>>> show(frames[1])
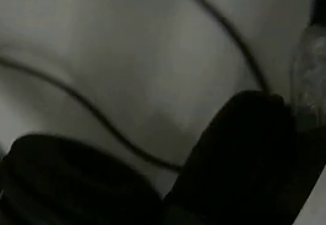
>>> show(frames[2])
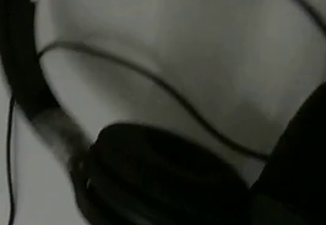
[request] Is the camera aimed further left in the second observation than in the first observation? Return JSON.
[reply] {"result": "yes"}
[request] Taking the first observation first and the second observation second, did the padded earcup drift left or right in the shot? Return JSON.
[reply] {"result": "right"}
